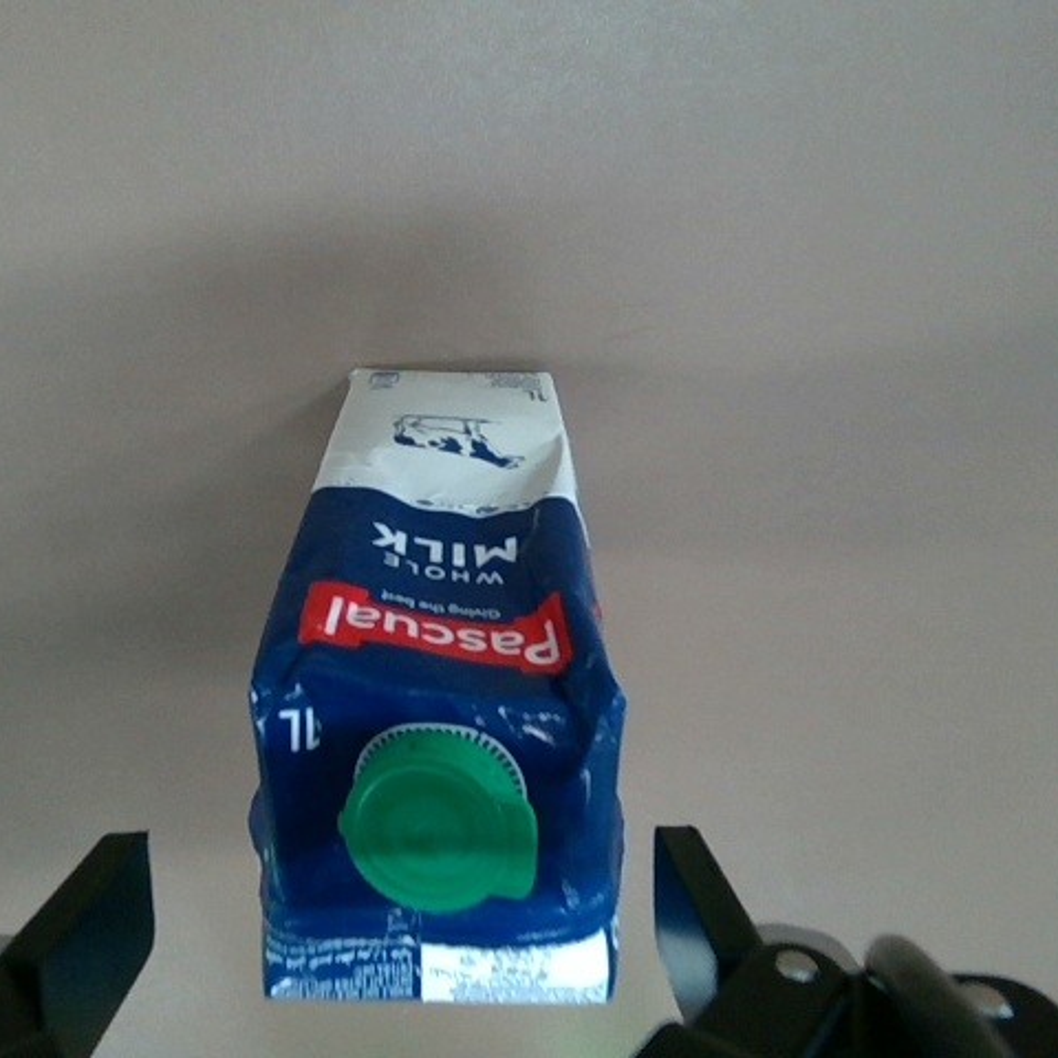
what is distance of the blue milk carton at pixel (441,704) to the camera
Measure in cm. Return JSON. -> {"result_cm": 15.7}
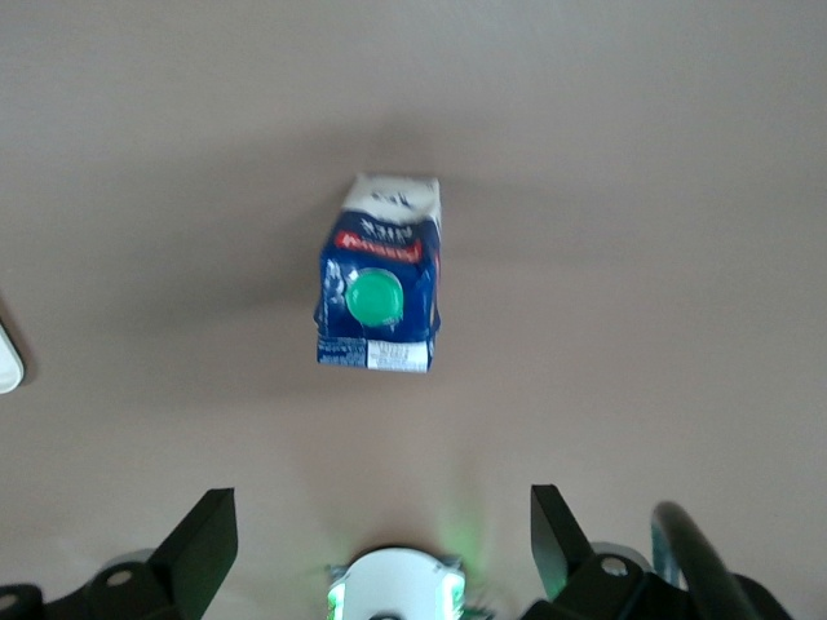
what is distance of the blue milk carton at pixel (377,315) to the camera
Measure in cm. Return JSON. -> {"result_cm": 29.4}
